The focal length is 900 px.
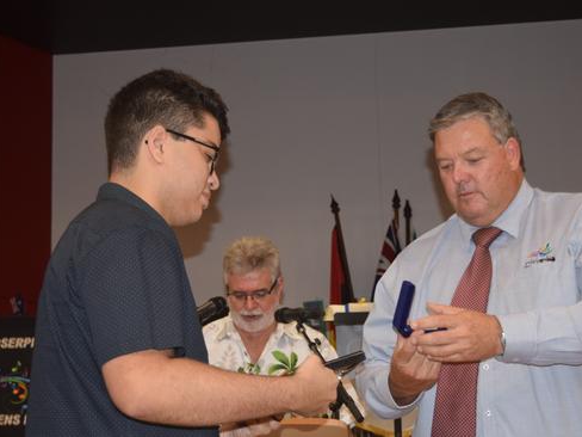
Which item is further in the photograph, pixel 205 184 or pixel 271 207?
pixel 271 207

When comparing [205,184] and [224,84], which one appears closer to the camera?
[205,184]

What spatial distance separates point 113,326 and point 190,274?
6859 millimetres

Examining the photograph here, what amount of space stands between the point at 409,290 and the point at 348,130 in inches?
247

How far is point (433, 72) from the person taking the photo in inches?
329

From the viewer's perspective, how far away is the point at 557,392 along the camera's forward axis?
90.0 inches

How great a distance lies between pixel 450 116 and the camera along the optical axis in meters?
2.65

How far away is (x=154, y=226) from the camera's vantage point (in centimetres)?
180

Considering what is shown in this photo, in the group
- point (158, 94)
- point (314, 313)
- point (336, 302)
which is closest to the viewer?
point (158, 94)

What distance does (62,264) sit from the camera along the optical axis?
178 centimetres

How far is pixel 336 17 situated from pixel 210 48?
135 cm

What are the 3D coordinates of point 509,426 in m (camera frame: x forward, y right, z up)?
(2.30, 0.56, -0.53)

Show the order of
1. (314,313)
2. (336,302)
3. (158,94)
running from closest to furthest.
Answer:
1. (158,94)
2. (314,313)
3. (336,302)

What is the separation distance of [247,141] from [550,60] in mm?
2904

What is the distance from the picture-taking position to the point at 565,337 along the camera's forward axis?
2.14 metres

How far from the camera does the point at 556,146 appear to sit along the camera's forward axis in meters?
8.09

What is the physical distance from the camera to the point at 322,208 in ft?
27.3

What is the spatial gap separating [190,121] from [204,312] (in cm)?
85

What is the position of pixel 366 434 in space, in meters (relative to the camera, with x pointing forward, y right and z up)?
(4.37, 0.37, -1.05)

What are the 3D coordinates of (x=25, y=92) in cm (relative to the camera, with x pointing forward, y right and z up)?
(838, -246, 117)

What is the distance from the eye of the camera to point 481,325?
214 cm

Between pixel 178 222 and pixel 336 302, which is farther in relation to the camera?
pixel 336 302

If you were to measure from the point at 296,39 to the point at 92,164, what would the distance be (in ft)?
7.59
